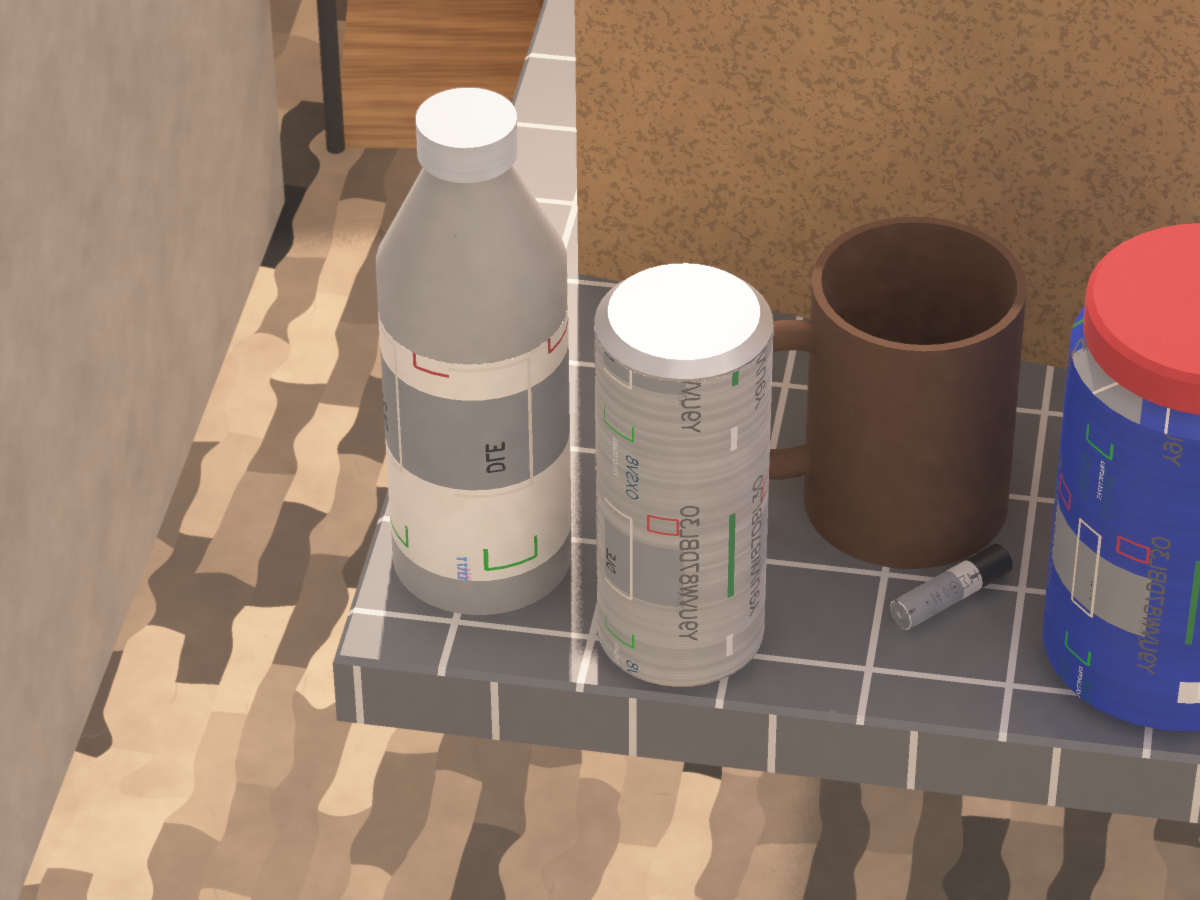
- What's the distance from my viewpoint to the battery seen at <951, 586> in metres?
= 1.22
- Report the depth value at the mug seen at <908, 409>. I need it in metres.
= 1.20
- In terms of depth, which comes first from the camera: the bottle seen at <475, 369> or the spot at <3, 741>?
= bottle seen at <475, 369>
